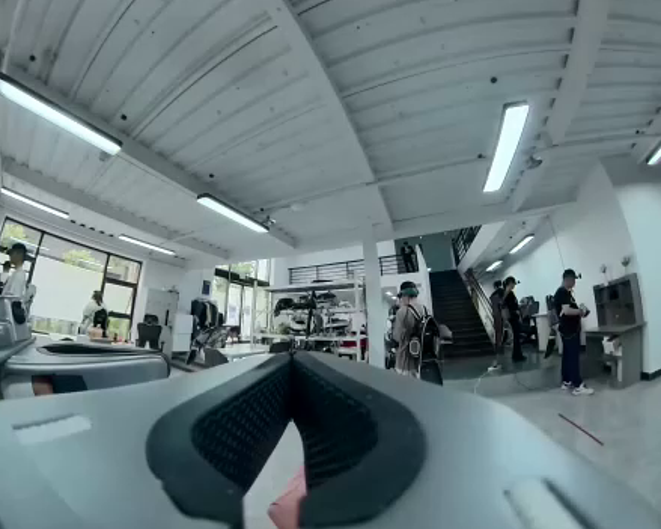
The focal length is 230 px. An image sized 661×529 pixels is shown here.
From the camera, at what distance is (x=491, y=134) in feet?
6.215

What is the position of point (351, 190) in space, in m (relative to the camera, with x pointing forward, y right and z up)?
(2.810, 0.282, 0.932)

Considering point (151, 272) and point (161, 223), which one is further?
point (151, 272)

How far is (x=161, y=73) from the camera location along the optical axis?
1.022 m

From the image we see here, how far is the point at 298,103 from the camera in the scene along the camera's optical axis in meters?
1.535

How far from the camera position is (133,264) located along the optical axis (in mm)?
4112

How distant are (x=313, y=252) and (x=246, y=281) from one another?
150.5 cm

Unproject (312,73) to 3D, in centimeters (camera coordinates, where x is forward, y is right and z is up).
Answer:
(118.7, -7.9, 124.0)

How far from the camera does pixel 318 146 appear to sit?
2.059m

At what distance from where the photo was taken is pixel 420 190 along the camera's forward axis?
293.1cm

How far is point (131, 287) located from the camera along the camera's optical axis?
4050 mm

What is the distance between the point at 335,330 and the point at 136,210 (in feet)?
11.959

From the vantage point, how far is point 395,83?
55.37 inches

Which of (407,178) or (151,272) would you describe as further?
(151,272)

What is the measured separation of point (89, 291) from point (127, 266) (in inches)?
40.65

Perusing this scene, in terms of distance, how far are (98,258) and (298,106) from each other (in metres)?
5.269

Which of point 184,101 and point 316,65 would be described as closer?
point 316,65
